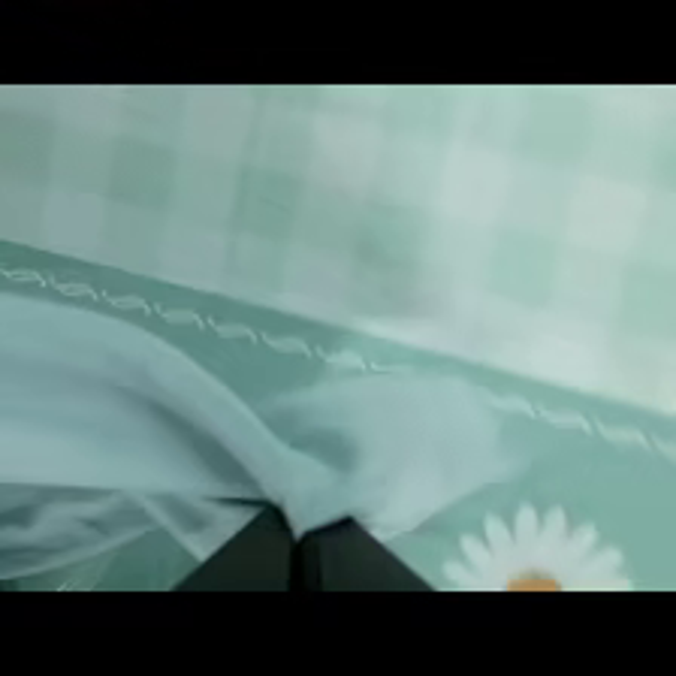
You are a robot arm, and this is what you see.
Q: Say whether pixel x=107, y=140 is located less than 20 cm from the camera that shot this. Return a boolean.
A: False
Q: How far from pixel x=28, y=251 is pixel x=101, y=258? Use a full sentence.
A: In the real scene, pixel x=101, y=258 and pixel x=28, y=251 are separated by 4.9 cm, point to point.
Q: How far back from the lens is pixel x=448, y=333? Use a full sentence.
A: Pixel x=448, y=333 is at a depth of 42.9 cm.
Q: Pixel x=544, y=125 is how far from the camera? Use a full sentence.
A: In this image, the depth of pixel x=544, y=125 is roughly 40.9 cm.
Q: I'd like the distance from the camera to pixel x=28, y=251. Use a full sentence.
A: In this image, the depth of pixel x=28, y=251 is roughly 45.3 cm.
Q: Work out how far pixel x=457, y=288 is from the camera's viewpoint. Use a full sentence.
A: The distance between the lens and pixel x=457, y=288 is 42.5 cm.
